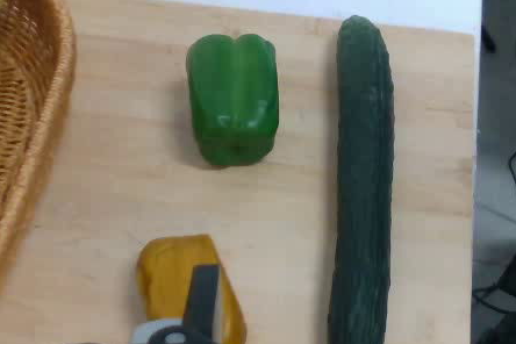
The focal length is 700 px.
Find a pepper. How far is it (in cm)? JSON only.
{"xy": [233, 79], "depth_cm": 46.1}
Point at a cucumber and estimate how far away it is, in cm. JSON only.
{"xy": [357, 315], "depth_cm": 41.3}
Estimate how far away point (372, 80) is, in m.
0.481
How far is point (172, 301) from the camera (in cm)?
40.3
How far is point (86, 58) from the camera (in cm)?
54.0
